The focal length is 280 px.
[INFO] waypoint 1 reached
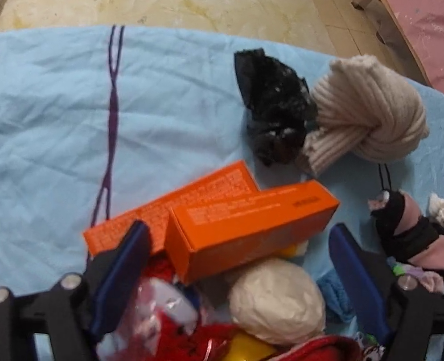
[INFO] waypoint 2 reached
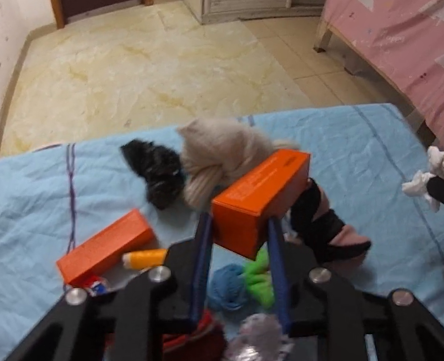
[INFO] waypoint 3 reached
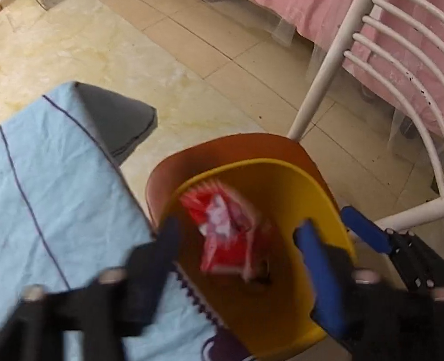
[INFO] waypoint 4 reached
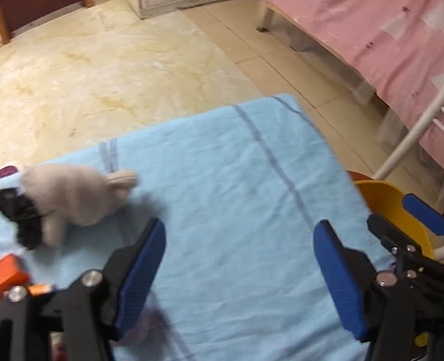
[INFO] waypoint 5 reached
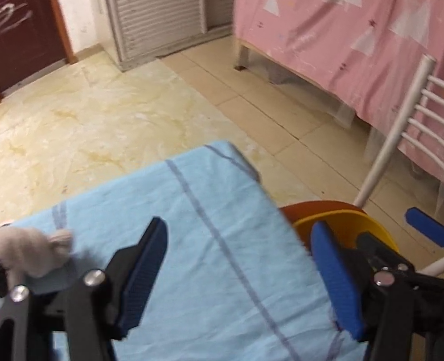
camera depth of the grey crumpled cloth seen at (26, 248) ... 213 millimeters
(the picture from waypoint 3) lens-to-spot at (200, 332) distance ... 160 millimeters
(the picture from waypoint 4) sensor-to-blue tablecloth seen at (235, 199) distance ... 272 millimeters
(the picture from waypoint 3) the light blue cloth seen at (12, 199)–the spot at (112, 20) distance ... 1532 millimeters
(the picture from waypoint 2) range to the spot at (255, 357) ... 144 millimeters
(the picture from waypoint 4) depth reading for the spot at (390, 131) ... 1176 millimeters
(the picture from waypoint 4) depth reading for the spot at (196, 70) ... 1466 millimeters
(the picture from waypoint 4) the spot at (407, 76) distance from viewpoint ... 975 millimeters
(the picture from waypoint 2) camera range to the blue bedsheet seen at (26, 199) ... 240 millimeters
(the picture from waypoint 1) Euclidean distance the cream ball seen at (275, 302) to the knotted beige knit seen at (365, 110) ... 112 millimeters
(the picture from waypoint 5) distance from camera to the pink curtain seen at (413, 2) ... 754 millimeters
